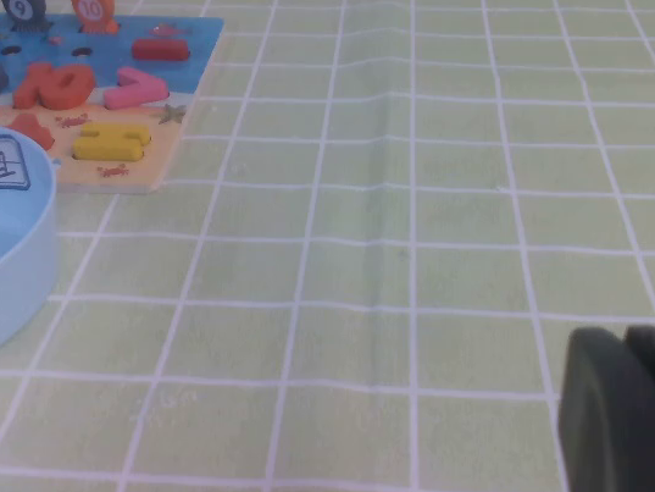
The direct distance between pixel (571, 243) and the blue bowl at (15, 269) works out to 22.6cm.
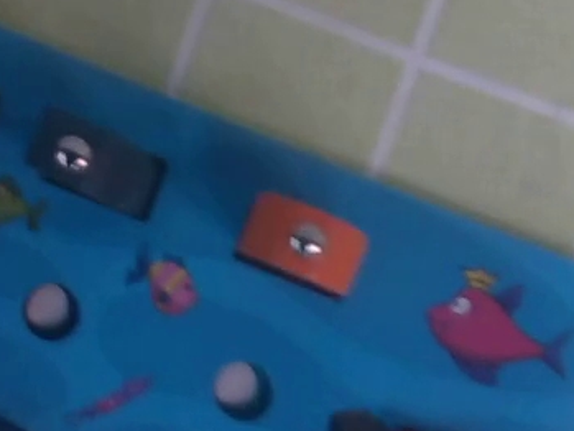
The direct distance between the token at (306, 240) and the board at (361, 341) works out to 3.2cm.
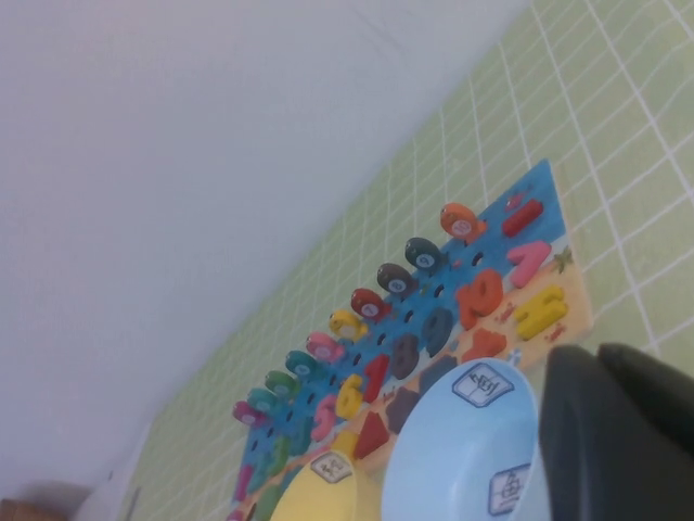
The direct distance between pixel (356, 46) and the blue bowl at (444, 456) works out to 51.4cm.
